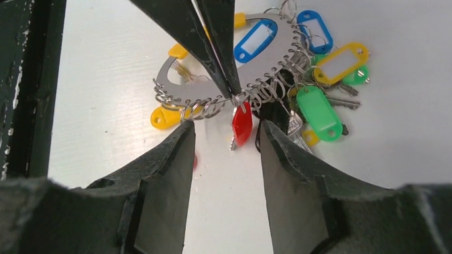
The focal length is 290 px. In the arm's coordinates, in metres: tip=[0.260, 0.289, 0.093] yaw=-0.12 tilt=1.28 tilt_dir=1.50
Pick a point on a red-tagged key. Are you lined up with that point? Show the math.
Red-tagged key: at (243, 124)
Going straight down, the gripper lands at: (246, 157)
Offset right in the picture ≈ 0.002 m
Offset up in the picture ≈ 0.018 m
Picture right, in the arm's axes = (cos(yaw), sin(yaw)) = (cos(-0.12), sin(-0.12)) = (0.993, -0.120)
Picture up, in the arm's axes = (-sin(yaw), cos(yaw)) = (0.120, 0.993)
Move = offset right × picture right + offset up × picture up = 0.002 × (0.993, -0.120) + 0.018 × (0.120, 0.993) = (0.004, 0.018) m
New position = tip + move = (0.260, 0.289) + (0.004, 0.018) = (0.264, 0.307) m
Length of the move = √(0.004² + 0.018²) = 0.018 m
Lined up (within 0.02 m)? 0.018 < 0.02, so yes
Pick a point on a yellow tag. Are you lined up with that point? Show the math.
Yellow tag: at (312, 140)
Going straight down, the gripper lands at: (246, 157)
Offset right in the picture ≈ 0.053 m
Offset up in the picture ≈ 0.011 m
Picture right, in the arm's axes = (cos(yaw), sin(yaw)) = (cos(-0.12), sin(-0.12)) = (0.993, -0.120)
Picture up, in the arm's axes = (-sin(yaw), cos(yaw)) = (0.120, 0.993)
Move = offset right × picture right + offset up × picture up = 0.053 × (0.993, -0.120) + 0.011 × (0.120, 0.993) = (0.054, 0.005) m
New position = tip + move = (0.260, 0.289) + (0.054, 0.005) = (0.314, 0.294) m
Length of the move = √(0.054² + 0.005²) = 0.054 m
Lined up (within 0.02 m)? 0.054 ≥ 0.02, so no
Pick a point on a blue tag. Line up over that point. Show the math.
Blue tag: at (310, 19)
Going straight down, the gripper lands at: (246, 157)
Offset right in the picture ≈ 0.063 m
Offset up in the picture ≈ 0.124 m
Picture right, in the arm's axes = (cos(yaw), sin(yaw)) = (cos(-0.12), sin(-0.12)) = (0.993, -0.120)
Picture up, in the arm's axes = (-sin(yaw), cos(yaw)) = (0.120, 0.993)
Move = offset right × picture right + offset up × picture up = 0.063 × (0.993, -0.120) + 0.124 × (0.120, 0.993) = (0.077, 0.116) m
New position = tip + move = (0.260, 0.289) + (0.077, 0.116) = (0.337, 0.405) m
Length of the move = √(0.077² + 0.116²) = 0.139 m
Already lined up (within 0.02 m)? 0.139 ≥ 0.02, so no
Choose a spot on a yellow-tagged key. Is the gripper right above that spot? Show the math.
Yellow-tagged key: at (343, 60)
Going straight down, the gripper lands at: (246, 157)
Offset right in the picture ≈ 0.085 m
Offset up in the picture ≈ 0.076 m
Picture right, in the arm's axes = (cos(yaw), sin(yaw)) = (cos(-0.12), sin(-0.12)) = (0.993, -0.120)
Picture up, in the arm's axes = (-sin(yaw), cos(yaw)) = (0.120, 0.993)
Move = offset right × picture right + offset up × picture up = 0.085 × (0.993, -0.120) + 0.076 × (0.120, 0.993) = (0.094, 0.065) m
New position = tip + move = (0.260, 0.289) + (0.094, 0.065) = (0.354, 0.354) m
Length of the move = √(0.094² + 0.065²) = 0.114 m
Lined up (within 0.02 m)? 0.114 ≥ 0.02, so no
